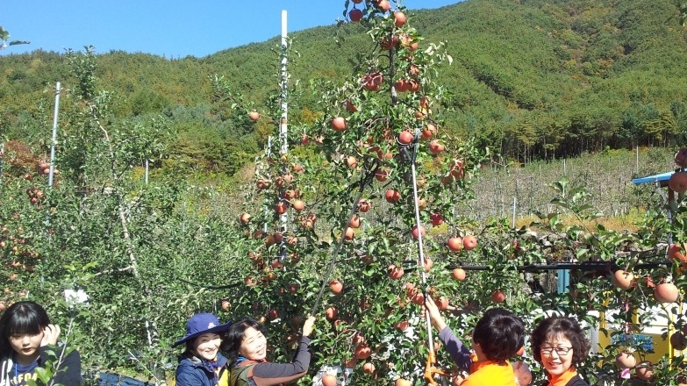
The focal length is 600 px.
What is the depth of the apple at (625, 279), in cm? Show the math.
Opposite edges: (613, 279), (635, 279)
Physical size ≈ 9.0 cm
Apparent size = 635 - 613 = 22 px
Depth = focal length × physical size / apparent size = 600 × 9.0 / 22 = 245.5 cm
